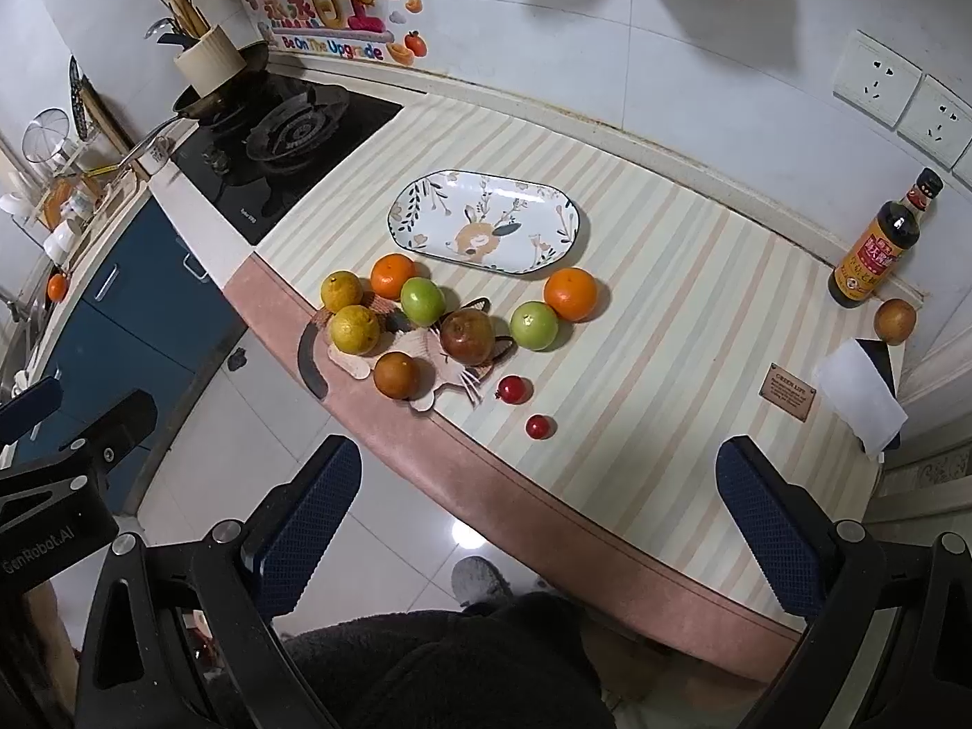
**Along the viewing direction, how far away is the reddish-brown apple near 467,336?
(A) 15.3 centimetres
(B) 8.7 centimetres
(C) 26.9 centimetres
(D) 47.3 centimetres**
D

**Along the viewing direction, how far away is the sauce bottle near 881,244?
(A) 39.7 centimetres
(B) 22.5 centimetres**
A

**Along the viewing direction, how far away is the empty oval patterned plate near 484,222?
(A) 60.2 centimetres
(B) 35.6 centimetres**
A

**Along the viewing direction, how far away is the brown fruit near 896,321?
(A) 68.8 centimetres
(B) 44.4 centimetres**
B

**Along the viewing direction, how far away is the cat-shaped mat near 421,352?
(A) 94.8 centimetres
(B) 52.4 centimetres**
B

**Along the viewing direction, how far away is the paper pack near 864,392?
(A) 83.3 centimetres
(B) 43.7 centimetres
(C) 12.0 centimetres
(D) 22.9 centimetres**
B

